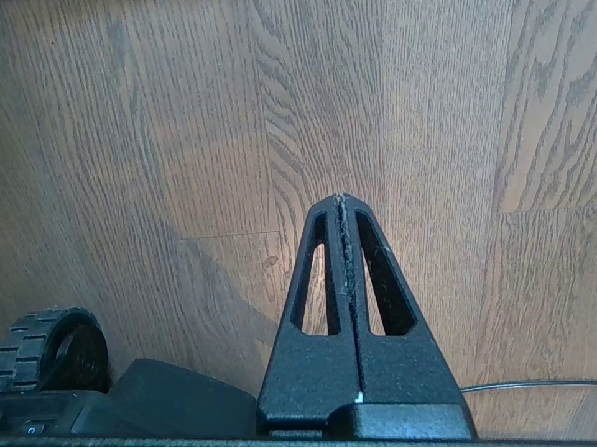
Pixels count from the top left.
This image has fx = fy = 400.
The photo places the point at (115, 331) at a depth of 0.54 m.
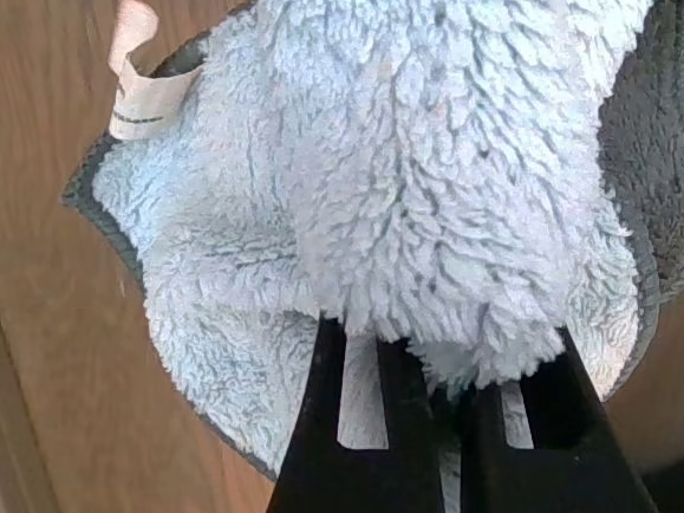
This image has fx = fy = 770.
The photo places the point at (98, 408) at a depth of 0.55 m.
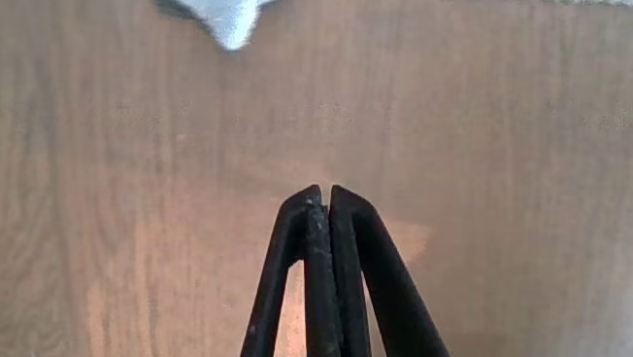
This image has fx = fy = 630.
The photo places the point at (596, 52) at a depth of 0.49 m.
